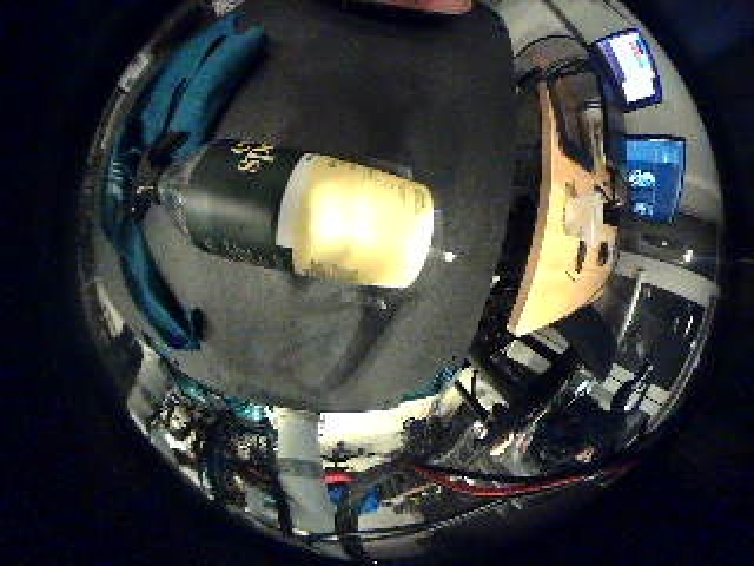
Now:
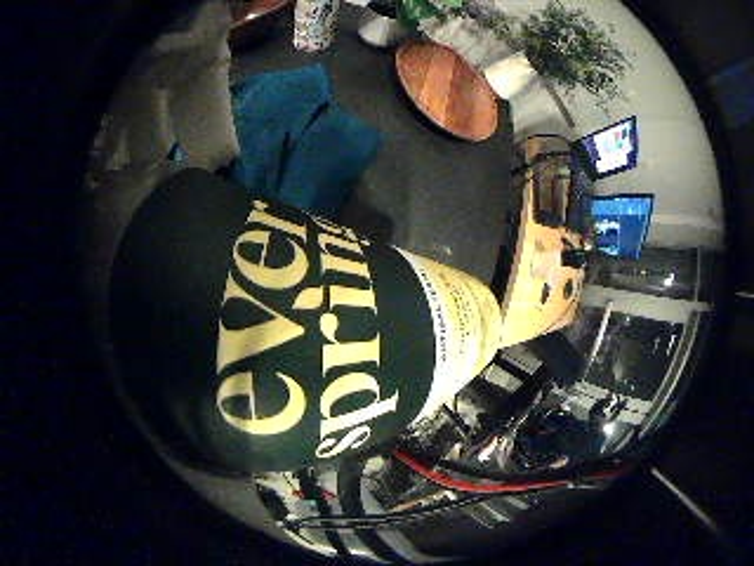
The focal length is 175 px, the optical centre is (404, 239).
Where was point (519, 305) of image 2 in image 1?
[549, 271]
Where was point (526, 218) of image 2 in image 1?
[550, 147]
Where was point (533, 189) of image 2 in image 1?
[556, 108]
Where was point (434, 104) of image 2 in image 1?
out of view
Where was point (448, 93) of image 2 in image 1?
out of view
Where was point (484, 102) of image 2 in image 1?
out of view
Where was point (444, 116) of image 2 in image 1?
out of view
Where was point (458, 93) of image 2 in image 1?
out of view
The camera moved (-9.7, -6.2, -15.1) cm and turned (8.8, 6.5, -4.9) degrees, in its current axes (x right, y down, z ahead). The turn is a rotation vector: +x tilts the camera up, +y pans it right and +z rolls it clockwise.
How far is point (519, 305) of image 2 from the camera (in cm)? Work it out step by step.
Match in image 1: (549, 271)
Lens distortion: too large to triangulate
Depth ≈ 47.8 cm
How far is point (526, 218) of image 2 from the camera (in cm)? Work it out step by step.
Match in image 1: (550, 147)
Lens distortion: too large to triangulate
Depth ≈ 47.9 cm
